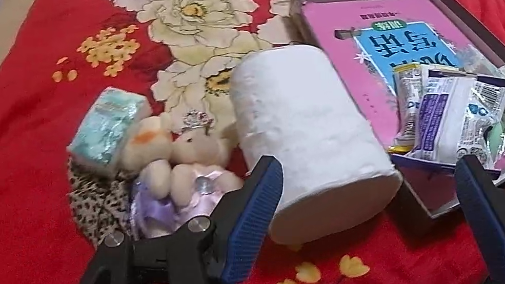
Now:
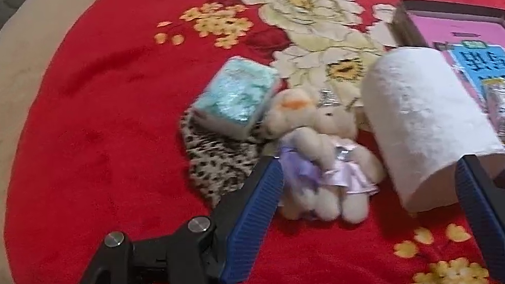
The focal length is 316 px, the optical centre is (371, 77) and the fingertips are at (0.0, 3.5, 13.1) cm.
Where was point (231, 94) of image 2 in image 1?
[95, 132]
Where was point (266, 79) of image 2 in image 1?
[130, 109]
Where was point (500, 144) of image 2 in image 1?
[383, 161]
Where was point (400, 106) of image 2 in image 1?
[249, 126]
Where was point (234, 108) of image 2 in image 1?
[96, 147]
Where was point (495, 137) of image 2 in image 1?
[377, 151]
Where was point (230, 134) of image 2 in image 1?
[101, 173]
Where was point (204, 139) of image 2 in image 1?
[83, 180]
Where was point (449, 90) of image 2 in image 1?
[310, 99]
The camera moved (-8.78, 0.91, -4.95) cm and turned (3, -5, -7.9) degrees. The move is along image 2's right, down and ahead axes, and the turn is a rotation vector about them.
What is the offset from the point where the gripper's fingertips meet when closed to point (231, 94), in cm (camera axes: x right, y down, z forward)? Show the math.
In image 1: (95, 132)
Lens distortion: too large to triangulate
Depth by eye: about 23.6 cm
Right of the camera: about -11.2 cm
Down from the camera: about 1.3 cm
Offset = (right, down, depth) - fingertips = (-11.2, 1.3, 23.6) - (0.0, 3.5, 13.1) = (-11.2, -2.2, 10.5) cm
Is that point where the fingertips would close? no
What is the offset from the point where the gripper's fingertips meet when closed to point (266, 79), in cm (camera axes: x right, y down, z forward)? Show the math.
In image 1: (130, 109)
Lens distortion: too large to triangulate
Depth by eye: about 26.3 cm
Right of the camera: about -9.0 cm
Down from the camera: about 0.2 cm
Offset = (right, down, depth) - fingertips = (-9.0, 0.2, 26.3) - (0.0, 3.5, 13.1) = (-9.0, -3.3, 13.2) cm
Is that point where the fingertips would close? no
